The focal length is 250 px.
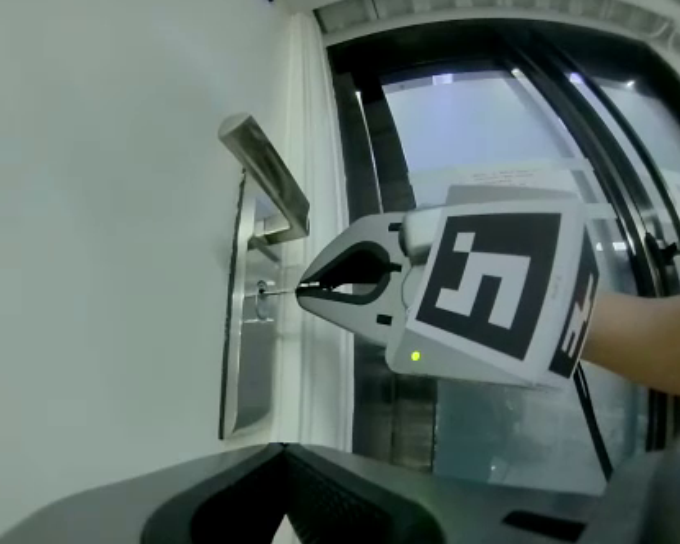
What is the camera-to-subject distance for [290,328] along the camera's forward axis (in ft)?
0.863

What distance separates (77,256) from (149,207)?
6.0 centimetres

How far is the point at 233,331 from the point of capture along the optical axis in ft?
0.614

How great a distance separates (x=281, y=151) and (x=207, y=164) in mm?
181

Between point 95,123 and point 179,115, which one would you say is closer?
point 95,123

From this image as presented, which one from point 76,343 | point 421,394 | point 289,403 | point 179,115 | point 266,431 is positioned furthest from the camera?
point 421,394

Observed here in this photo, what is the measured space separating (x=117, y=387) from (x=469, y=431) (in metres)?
0.689

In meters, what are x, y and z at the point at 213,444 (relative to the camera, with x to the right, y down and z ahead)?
(-0.093, 0.132, 0.143)

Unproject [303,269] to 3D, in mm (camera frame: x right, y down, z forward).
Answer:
(-43, -4, 297)

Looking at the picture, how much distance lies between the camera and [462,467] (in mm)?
477

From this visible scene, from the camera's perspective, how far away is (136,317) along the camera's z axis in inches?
4.28

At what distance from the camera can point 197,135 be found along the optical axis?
0.183 meters

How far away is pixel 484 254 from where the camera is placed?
9.5 cm

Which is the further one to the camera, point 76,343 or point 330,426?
point 330,426

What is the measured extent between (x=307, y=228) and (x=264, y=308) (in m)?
0.087

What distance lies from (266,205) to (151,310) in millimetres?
157

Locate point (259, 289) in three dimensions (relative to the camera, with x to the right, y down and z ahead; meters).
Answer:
(-0.075, 0.015, 0.225)

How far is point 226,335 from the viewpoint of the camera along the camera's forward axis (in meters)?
0.185

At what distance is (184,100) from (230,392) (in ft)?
0.828

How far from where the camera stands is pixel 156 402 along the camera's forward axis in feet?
0.351

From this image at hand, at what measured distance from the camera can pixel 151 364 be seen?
0.364 feet

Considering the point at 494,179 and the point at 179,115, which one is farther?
the point at 494,179

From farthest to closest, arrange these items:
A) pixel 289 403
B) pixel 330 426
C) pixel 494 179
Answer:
pixel 494 179 > pixel 330 426 > pixel 289 403
